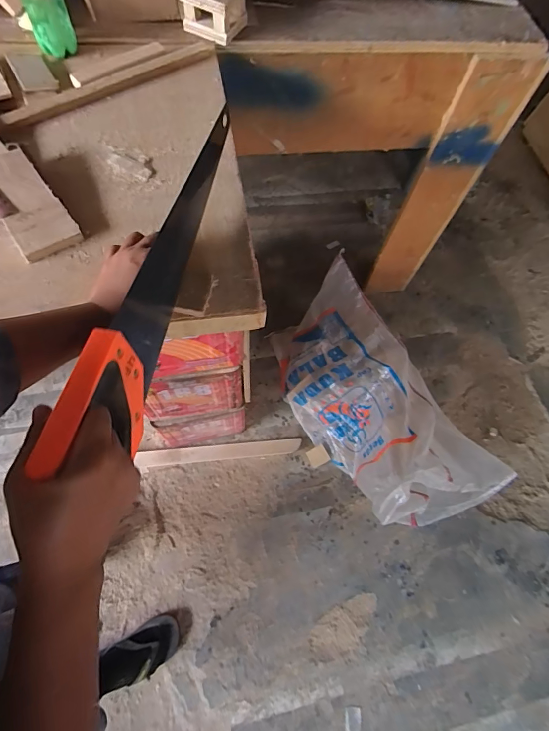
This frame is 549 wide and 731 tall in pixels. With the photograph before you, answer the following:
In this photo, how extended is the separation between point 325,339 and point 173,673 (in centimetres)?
94.1

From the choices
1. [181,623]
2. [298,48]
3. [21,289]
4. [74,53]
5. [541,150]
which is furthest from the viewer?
[541,150]

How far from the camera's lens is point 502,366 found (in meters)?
1.327

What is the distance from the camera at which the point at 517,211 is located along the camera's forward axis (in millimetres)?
1593

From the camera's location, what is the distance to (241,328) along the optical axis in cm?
49.2

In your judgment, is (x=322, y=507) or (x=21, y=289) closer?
(x=21, y=289)

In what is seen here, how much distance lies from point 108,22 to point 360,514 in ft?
3.996

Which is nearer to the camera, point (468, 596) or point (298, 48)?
point (298, 48)

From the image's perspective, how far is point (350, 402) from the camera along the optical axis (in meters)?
1.102

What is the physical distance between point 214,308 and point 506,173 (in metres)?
1.801

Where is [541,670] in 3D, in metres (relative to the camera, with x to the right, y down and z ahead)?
(0.654, 0.747, 0.935)

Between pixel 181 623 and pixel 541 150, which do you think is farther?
pixel 541 150

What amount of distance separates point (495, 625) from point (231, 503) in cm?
75.5

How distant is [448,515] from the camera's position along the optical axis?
1027mm

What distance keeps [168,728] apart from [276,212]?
1.614 m

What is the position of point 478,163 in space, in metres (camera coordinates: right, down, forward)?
(0.499, -0.495, 0.936)

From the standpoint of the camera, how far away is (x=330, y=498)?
3.632ft

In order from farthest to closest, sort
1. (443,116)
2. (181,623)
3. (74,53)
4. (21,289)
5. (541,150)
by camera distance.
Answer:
1. (541,150)
2. (181,623)
3. (443,116)
4. (74,53)
5. (21,289)

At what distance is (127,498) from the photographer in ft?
0.941

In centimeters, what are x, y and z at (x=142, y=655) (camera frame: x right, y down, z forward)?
(-31.4, 69.4, 91.2)

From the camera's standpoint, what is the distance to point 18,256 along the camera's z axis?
0.459 meters

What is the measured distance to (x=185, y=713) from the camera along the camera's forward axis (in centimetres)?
90.3

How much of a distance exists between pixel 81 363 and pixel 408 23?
0.863 m
